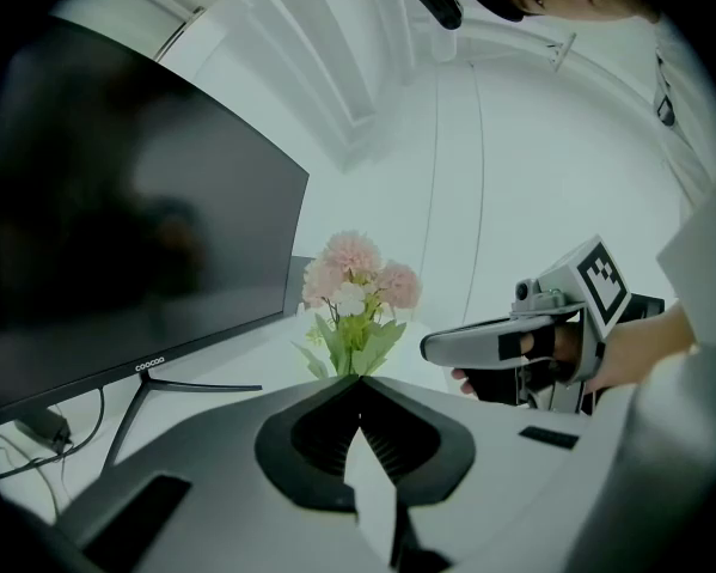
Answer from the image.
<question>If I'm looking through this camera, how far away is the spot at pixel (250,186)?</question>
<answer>0.245 meters.</answer>
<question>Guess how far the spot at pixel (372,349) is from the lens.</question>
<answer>0.155 meters.</answer>
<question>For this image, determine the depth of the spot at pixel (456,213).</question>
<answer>0.910 meters.</answer>
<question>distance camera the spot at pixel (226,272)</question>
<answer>0.251 meters.</answer>
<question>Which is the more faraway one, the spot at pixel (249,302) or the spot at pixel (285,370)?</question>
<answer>The spot at pixel (285,370).</answer>
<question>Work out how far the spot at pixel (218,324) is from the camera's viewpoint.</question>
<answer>0.253 meters.</answer>
